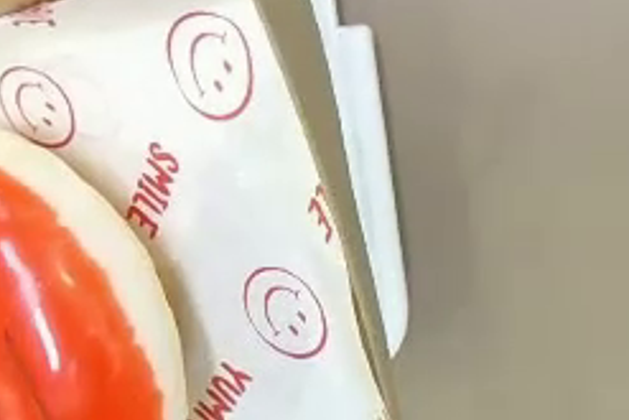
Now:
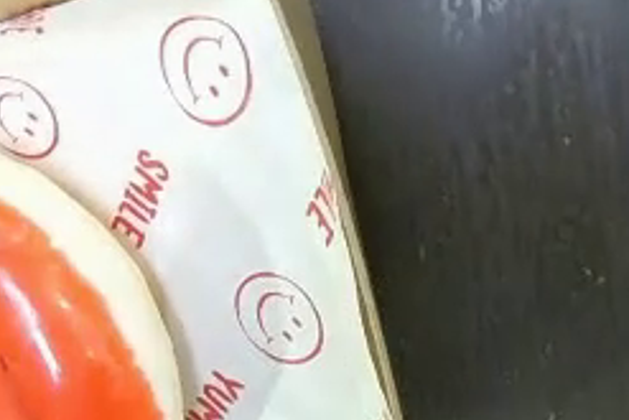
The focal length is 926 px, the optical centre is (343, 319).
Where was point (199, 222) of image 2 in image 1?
moved
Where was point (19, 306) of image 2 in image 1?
moved
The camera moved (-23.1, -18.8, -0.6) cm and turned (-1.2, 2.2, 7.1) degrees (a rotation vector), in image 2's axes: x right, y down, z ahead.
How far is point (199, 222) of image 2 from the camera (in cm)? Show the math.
Same point in image 1: it moved, so can't triangulate
Estimated depth: about 16.4 cm
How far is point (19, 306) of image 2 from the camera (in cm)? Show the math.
Same point in image 1: it moved, so can't triangulate
Estimated depth: about 14.5 cm
